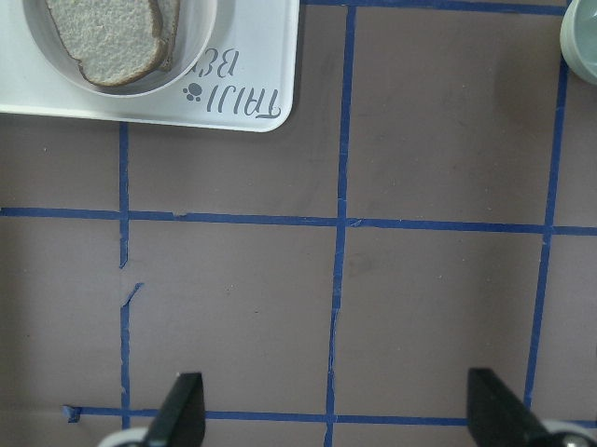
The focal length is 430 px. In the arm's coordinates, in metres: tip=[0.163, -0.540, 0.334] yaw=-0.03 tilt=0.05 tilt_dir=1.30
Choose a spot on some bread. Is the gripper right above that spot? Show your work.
Bread: pixel (113, 36)
Going straight down, the gripper lands at: (308, 255)
Offset right in the image: about -0.191 m
Offset up in the image: about 0.231 m
Image right, in the arm's axes = (cos(yaw), sin(yaw)) = (cos(-0.03), sin(-0.03)) = (1.000, -0.030)
Image up, in the arm's axes = (-sin(yaw), cos(yaw)) = (0.030, 1.000)
Move = offset right * image right + offset up * image up = -0.191 * (1.000, -0.030) + 0.231 * (0.030, 1.000) = (-0.184, 0.237) m
Target = tip + move = (0.163, -0.540) + (-0.184, 0.237) = (-0.021, -0.303) m
Distance to move = sqrt((-0.184)^2 + 0.237^2) = 0.300 m
Lined up (within 0.02 m)? 0.300 >= 0.02, so no
